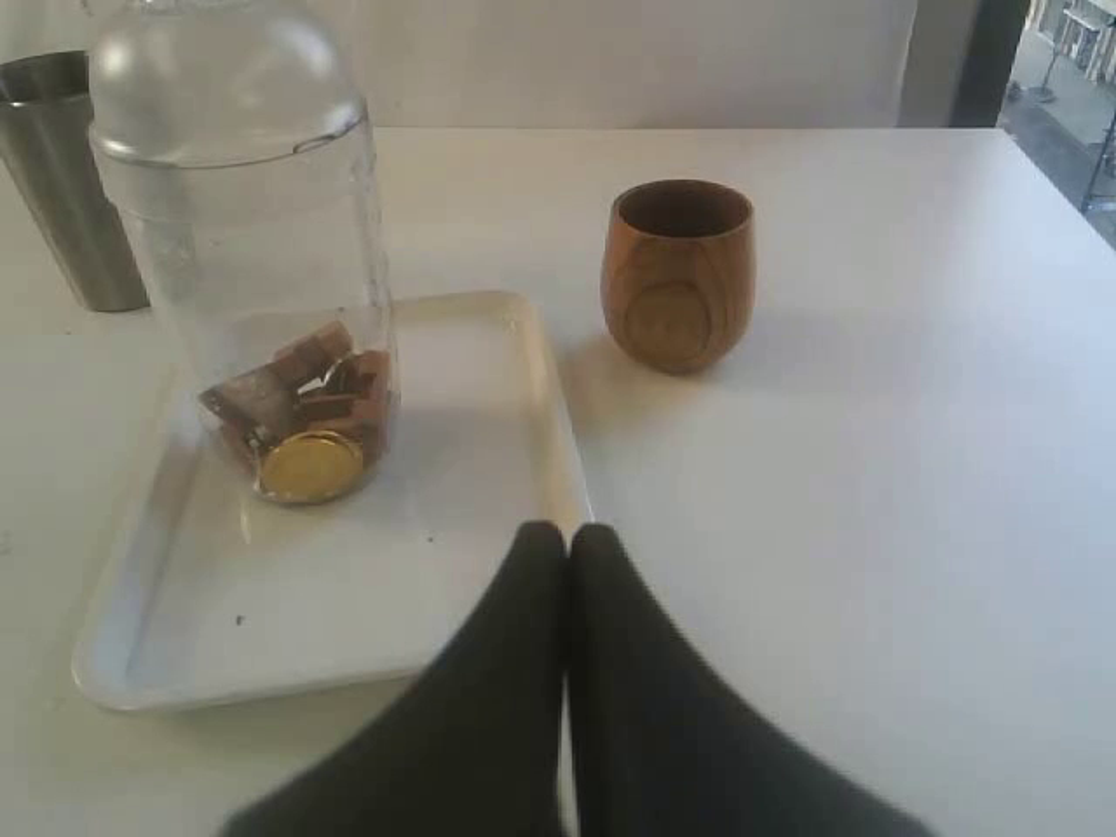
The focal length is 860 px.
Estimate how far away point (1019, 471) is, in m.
0.386
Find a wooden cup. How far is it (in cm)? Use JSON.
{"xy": [680, 274], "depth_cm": 41.1}
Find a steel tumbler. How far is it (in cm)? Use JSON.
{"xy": [70, 175], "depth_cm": 45.7}
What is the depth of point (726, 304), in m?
0.424
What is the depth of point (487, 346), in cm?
47.4
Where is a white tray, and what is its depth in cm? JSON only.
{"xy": [471, 576], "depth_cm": 33.9}
